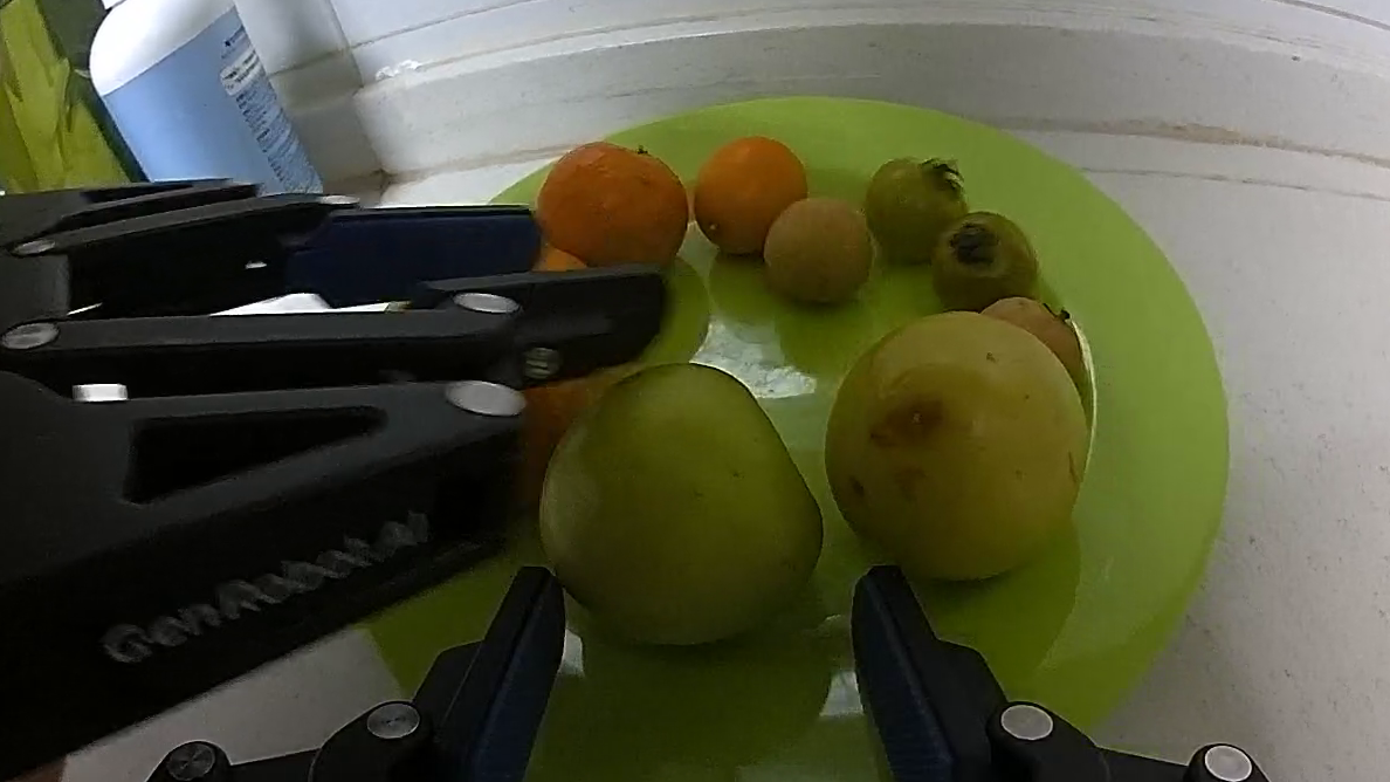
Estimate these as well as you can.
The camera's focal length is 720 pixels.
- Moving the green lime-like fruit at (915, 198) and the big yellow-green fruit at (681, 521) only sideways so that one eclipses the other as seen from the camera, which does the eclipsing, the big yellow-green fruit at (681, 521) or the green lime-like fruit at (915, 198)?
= the big yellow-green fruit
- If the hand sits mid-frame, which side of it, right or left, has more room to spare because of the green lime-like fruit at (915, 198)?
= left
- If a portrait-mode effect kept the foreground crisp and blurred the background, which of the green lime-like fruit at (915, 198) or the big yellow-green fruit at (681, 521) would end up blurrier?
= the green lime-like fruit
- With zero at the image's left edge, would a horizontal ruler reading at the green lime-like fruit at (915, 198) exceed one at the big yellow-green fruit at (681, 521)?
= yes
